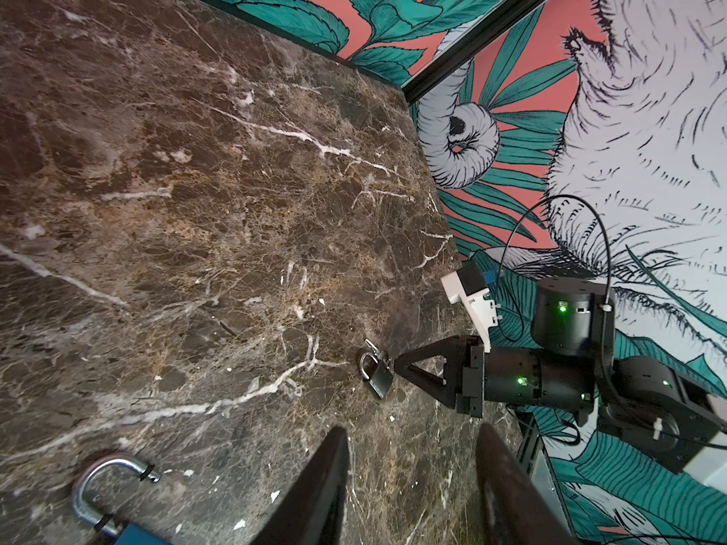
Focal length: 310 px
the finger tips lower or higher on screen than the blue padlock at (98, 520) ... Higher.
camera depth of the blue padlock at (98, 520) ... 6.8 inches.
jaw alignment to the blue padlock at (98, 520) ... Left by 6.7 inches and down by 4.3 inches.
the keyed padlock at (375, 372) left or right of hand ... Left.
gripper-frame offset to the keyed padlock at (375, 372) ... Left by 1.3 inches, down by 6.9 inches and forward by 8.0 inches.
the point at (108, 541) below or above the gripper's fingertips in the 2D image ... Below.
